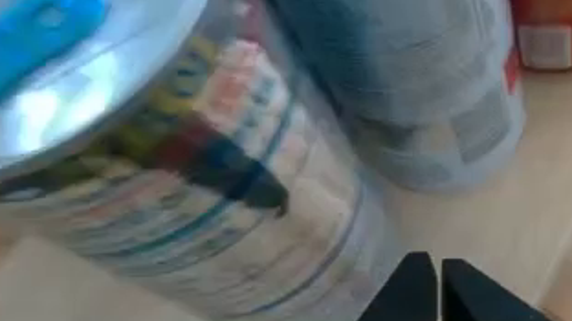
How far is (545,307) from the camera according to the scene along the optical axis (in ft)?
0.674

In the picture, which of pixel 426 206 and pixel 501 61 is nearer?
pixel 501 61

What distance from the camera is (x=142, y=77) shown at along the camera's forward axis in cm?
8.5

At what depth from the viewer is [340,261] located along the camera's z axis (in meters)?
0.148

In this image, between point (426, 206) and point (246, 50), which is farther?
point (426, 206)

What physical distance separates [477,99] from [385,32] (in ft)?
0.139

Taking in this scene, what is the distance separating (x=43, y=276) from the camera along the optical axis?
0.255m

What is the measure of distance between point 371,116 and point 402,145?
0.052 ft

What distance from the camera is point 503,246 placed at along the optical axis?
18.0 centimetres

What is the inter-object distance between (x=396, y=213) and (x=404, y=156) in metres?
0.030

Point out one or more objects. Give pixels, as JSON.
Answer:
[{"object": "blue-tabbed can", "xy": [319, 307]}]

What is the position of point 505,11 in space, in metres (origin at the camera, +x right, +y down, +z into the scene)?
(0.057, -0.039, 0.147)

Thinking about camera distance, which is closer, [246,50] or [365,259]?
[246,50]

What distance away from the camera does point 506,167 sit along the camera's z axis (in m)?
0.191

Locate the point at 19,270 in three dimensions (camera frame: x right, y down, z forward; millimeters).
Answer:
(-106, 45, 262)

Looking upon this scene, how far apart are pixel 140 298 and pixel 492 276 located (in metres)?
0.129

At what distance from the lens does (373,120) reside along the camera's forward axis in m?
0.166

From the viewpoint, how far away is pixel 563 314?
0.202 metres
